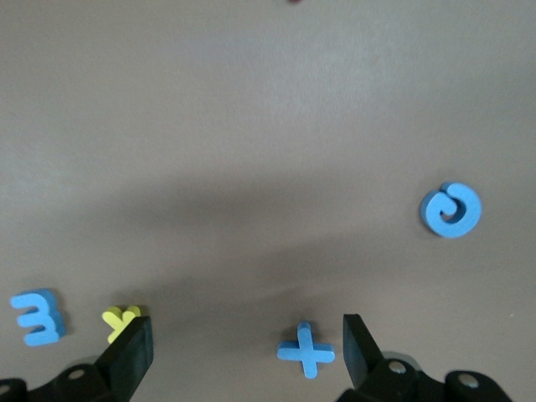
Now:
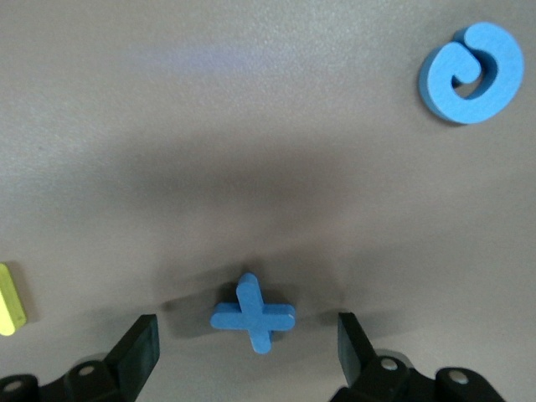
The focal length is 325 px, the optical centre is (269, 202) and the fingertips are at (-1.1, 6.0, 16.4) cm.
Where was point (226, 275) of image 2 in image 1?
[289, 322]
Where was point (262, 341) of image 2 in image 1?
[311, 369]
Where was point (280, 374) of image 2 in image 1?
[322, 395]
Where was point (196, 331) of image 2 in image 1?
[265, 361]
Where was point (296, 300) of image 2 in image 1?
[335, 341]
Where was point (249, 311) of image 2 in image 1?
[304, 348]
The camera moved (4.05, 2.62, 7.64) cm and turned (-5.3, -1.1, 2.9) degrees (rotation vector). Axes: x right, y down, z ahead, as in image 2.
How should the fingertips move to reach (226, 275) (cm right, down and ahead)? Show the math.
Same point in image 1: (289, 322)
Lens distortion: small
Without the rotation = (289, 322) rotated by (5.3, 1.1, -2.9) degrees = (300, 288)
Shift in x = 300 − 226 = 74 px
Pixels from centre = 300 − 269 = 31 px
Depth = (focal length × move right − pixels from centre × move ahead) ÷ shift = (325 × 4.05 − 31 × 7.64) ÷ 74 = (1316.25 − 236.84) ÷ 74 = 1079.41 ÷ 74 = 14.6 cm
Right of the camera = (x − centre x) × depth ÷ focal length = (226 − 269) × 14.6 ÷ 325 = -1.9 cm
Down from the camera = (y − centre y) × depth ÷ focal length = (275 − 202) × 14.6 ÷ 325 = 3.3 cm
Offset = (right, down, depth) − fingertips = (-1.9, 3.3, 14.6) − (-1.1, 6.0, 16.4) = (-0.8, -2.7, -1.8) cm
Between the fingers? no
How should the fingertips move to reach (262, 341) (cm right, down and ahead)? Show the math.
Same point in image 1: (311, 369)
Lens distortion: small
Without the rotation = (311, 369) rotated by (5.3, 1.1, -2.9) degrees = (323, 331)
Shift in x = 323 − 262 = 61 px
Pixels from centre = 323 − 269 = 54 px
Depth = (focal length × move right − pixels from centre × move ahead) ÷ shift = (325 × 4.05 − 54 × 7.64) ÷ 61 = (1316.25 − 412.56) ÷ 61 = 903.69 ÷ 61 = 14.8 cm
Right of the camera = (x − centre x) × depth ÷ focal length = (262 − 269) × 14.8 ÷ 325 = -0.3 cm
Down from the camera = (y − centre y) × depth ÷ focal length = (341 − 202) × 14.8 ÷ 325 = 6.3 cm
Offset = (right, down, depth) − fingertips = (-0.3, 6.3, 14.8) − (-1.1, 6.0, 16.4) = (0.8, 0.3, -1.6) cm
Between the fingers? yes
